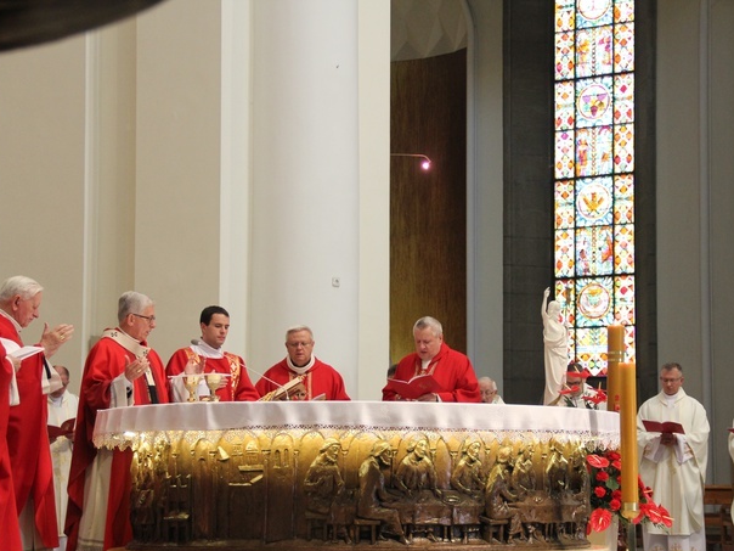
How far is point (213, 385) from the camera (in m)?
6.391
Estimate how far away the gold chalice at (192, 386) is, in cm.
666.4
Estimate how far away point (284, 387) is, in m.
6.727
